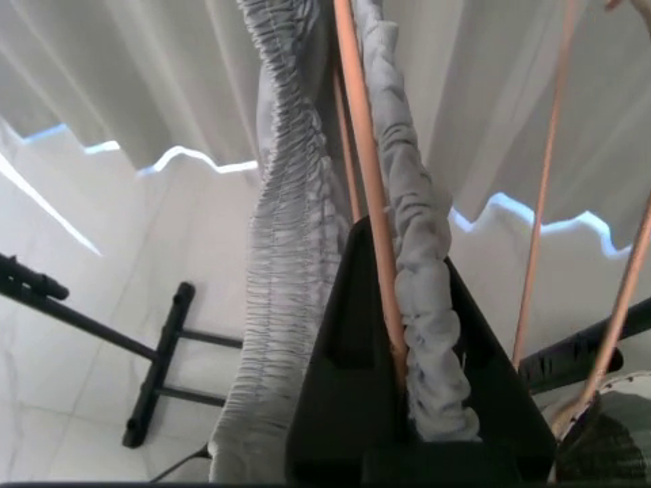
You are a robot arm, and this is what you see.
The spot at (162, 289) is how far from the camera? I need it in meters. Answer in a sentence.
Its depth is about 1.193 m.
Compute the depth of the spot at (242, 221) in camera coordinates. I need it in meters. Tell me briefly.
Roughly 1.265 m from the viewpoint.
Where along the depth axis is the spot at (510, 172), counting from the camera? I need it in meters. Tell me briefly.
Maybe 1.077 m.
